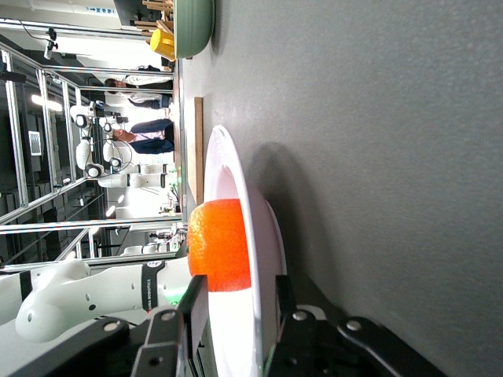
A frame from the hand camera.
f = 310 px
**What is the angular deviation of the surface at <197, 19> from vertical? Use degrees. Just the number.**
23

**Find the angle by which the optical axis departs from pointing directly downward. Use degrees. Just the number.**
75

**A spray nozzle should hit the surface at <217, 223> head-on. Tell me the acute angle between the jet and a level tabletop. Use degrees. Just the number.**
15

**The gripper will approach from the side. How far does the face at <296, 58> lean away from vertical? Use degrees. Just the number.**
90

